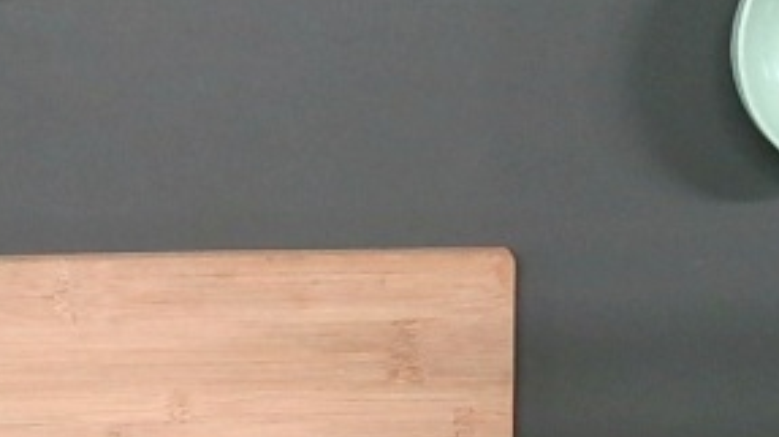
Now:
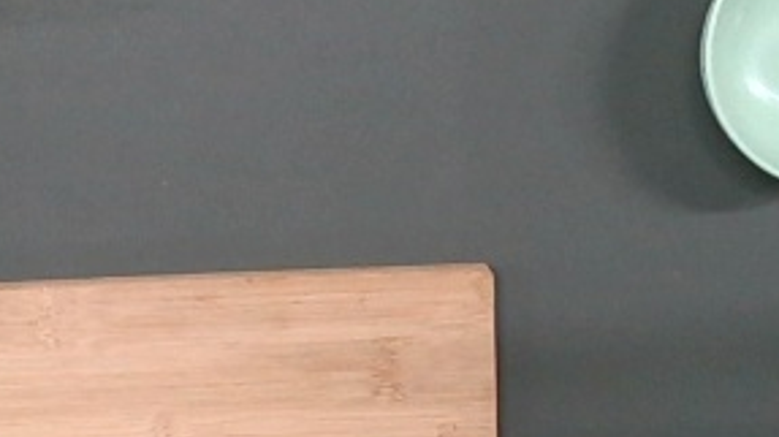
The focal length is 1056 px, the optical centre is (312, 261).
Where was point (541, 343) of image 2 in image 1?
[560, 329]
